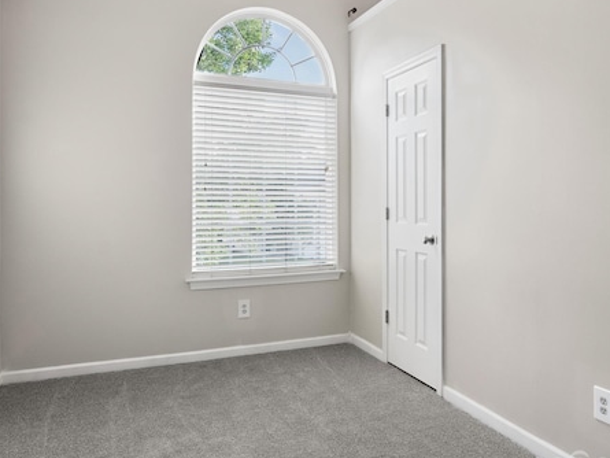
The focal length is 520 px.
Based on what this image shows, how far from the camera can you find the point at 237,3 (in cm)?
378

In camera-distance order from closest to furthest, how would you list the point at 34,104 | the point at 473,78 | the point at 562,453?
the point at 562,453
the point at 473,78
the point at 34,104

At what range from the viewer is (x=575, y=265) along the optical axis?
213cm

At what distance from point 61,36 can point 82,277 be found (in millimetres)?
1565

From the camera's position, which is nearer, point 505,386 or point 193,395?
point 505,386

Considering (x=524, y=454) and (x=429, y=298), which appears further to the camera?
(x=429, y=298)

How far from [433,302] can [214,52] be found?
2.37m

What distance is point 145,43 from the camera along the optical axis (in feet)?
11.6

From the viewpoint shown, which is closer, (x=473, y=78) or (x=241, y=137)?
(x=473, y=78)

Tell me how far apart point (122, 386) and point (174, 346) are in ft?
1.65

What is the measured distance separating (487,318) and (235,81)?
242 centimetres

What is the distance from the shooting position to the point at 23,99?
3.33 metres

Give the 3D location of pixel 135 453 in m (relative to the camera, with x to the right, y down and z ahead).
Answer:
(-0.77, 1.02, 2.44)

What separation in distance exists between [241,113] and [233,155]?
324 mm

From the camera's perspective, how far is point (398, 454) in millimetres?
2344

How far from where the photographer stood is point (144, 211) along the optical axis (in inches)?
142

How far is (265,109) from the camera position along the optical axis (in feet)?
12.8

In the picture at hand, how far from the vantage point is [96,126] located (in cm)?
347

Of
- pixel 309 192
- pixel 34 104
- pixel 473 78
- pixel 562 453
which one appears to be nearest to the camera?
pixel 562 453

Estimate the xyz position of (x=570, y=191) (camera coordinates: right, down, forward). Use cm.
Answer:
(113, -16, 214)

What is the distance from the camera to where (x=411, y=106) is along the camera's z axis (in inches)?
127

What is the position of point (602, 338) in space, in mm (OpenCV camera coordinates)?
(1186, 433, 2014)

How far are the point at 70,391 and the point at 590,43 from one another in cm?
331
